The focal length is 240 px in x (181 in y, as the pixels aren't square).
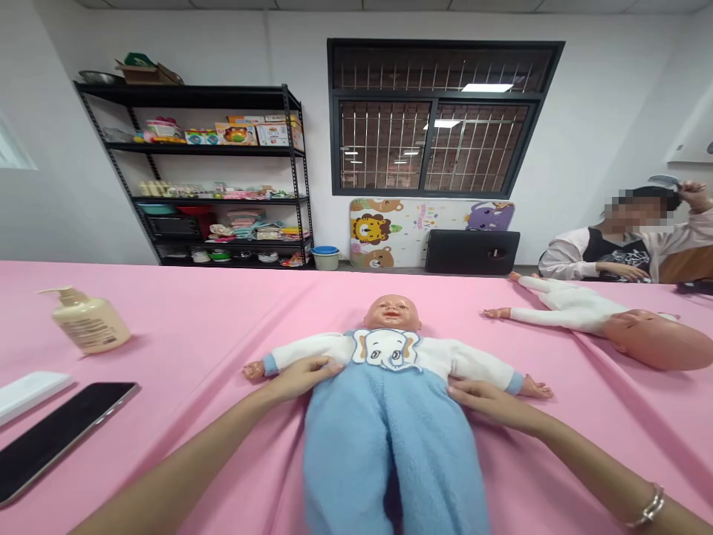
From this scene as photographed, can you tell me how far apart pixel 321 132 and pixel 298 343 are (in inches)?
87.47

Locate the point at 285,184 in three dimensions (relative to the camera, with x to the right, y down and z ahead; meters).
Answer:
(-0.651, -1.023, 2.227)

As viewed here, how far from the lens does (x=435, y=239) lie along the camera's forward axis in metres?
2.39

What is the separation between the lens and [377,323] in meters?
0.44

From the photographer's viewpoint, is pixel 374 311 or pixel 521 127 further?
pixel 521 127

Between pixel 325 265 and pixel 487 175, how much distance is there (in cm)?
206.4

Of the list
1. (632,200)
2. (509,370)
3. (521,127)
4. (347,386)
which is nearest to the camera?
(347,386)

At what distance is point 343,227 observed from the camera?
2.29 meters

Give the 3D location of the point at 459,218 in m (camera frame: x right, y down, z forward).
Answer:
(1.030, -0.652, 2.327)

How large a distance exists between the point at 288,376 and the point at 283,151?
202.1 centimetres

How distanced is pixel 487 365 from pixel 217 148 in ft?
8.64

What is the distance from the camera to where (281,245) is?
2.38 meters

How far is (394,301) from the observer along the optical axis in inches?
18.53

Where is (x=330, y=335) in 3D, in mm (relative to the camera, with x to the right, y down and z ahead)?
(-47, 169, 447)

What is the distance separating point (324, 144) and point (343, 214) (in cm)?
75.3

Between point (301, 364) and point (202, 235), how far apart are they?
2539 mm

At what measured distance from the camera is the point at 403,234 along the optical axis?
2340 millimetres

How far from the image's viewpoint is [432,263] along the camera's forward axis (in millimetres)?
2464

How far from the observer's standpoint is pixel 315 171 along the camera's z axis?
2.11 meters

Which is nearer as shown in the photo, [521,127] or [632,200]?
[632,200]

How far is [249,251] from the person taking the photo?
247.3cm

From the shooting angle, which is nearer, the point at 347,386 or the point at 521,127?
the point at 347,386

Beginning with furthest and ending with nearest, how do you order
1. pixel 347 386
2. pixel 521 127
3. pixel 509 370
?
pixel 521 127 > pixel 509 370 > pixel 347 386
